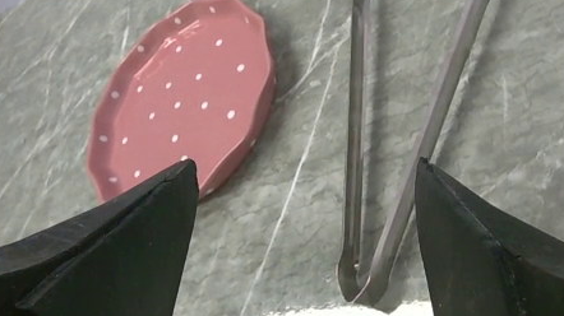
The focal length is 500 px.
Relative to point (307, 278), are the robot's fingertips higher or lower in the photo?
higher
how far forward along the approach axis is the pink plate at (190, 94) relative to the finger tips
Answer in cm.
19.3 cm
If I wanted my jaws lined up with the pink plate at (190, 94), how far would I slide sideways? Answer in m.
left by 0.103 m
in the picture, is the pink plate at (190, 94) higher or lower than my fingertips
higher
